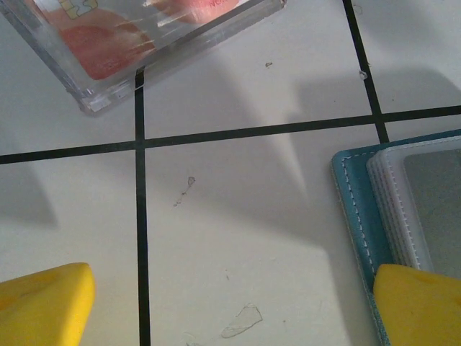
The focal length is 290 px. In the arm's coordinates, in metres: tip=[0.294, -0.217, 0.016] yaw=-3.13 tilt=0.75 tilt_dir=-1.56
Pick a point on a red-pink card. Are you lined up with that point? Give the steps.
Red-pink card: at (108, 43)
Going straight down, the gripper lands at: (233, 276)
Error right in the picture ≈ -0.048 m
Error up in the picture ≈ 0.086 m
Picture right, in the arm's axes = (cos(yaw), sin(yaw)) = (cos(-3.13), sin(-3.13)) = (-1.000, -0.012)
Picture up, in the arm's axes = (-sin(yaw), cos(yaw)) = (0.012, -1.000)
Move = error right × picture right + error up × picture up = -0.048 × (-1.000, -0.012) + 0.086 × (0.012, -1.000) = (0.049, -0.085) m
New position = tip + move = (0.294, -0.217) + (0.049, -0.085) = (0.343, -0.302) m
Length of the move = √(0.049² + (-0.085)²) = 0.098 m
Lined up (within 0.02 m)? 0.098 ≥ 0.02, so no
